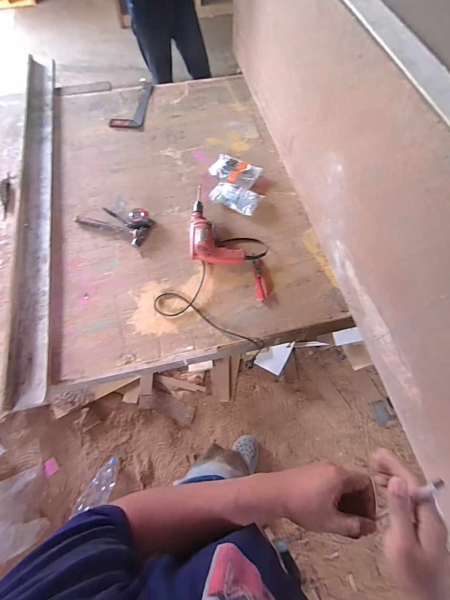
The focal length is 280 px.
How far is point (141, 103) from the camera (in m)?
1.176
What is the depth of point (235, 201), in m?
0.955
